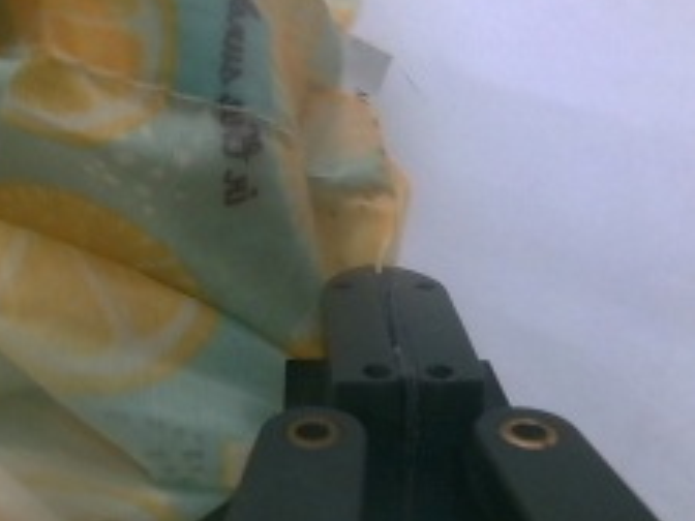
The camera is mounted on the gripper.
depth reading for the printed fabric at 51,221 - 10.2 centimeters
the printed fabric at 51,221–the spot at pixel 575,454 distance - 8.0 centimeters
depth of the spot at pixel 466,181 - 21.2 centimeters
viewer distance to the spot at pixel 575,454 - 6.9 centimeters
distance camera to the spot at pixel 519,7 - 27.1 centimeters
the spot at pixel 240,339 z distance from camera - 11.1 centimeters
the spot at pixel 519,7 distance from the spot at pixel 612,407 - 17.4 centimeters
